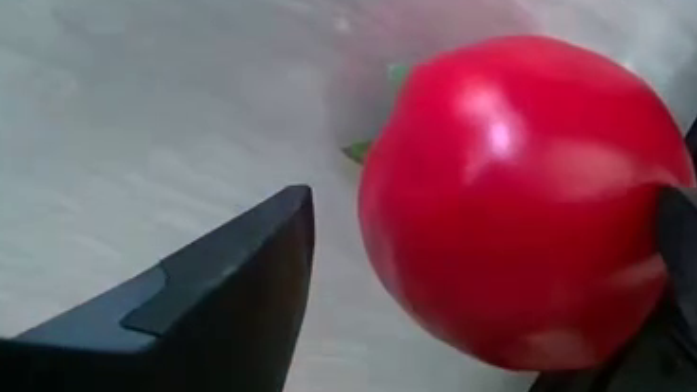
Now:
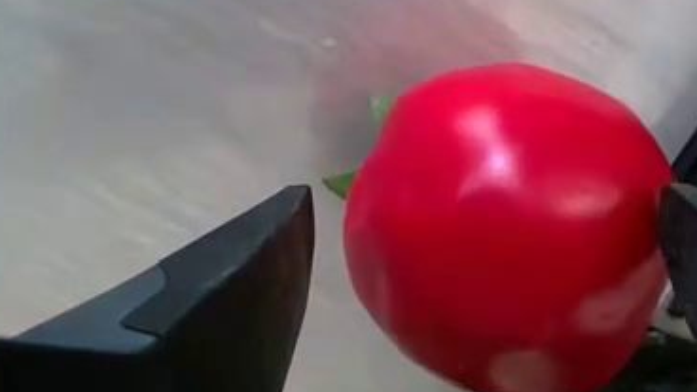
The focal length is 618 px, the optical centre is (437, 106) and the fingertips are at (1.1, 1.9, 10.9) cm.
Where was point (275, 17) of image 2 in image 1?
[290, 2]
